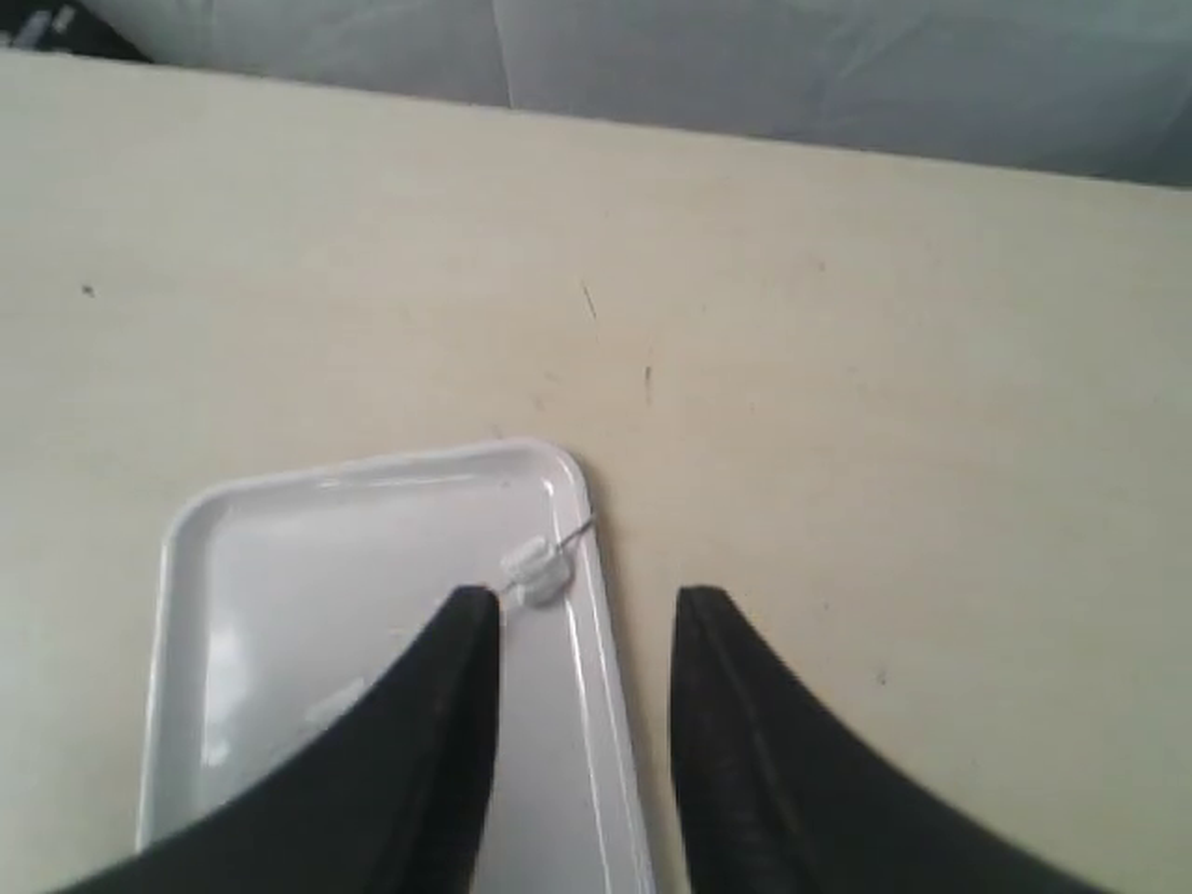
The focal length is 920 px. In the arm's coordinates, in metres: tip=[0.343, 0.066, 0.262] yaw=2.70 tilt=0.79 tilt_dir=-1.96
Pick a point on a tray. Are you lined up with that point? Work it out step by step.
Tray: at (300, 576)
Going straight down, the gripper lands at: (613, 779)
Gap right in the picture ~ -0.144 m
Gap up in the picture ~ 0.087 m
Picture right, in the arm's axes = (cos(yaw), sin(yaw)) = (cos(2.70), sin(2.70)) = (-0.904, 0.427)
Picture up, in the arm's axes = (-sin(yaw), cos(yaw)) = (-0.427, -0.904)
Move = gap right * picture right + gap up * picture up = -0.144 * (-0.904, 0.427) + 0.087 * (-0.427, -0.904) = (0.093, -0.140) m
Target = tip + move = (0.343, 0.066) + (0.093, -0.140) = (0.436, -0.074) m
Length of the move = sqrt(0.093**2 + (-0.140)**2) = 0.168 m
Lined up (within 0.02 m)? 0.168 >= 0.02, so no
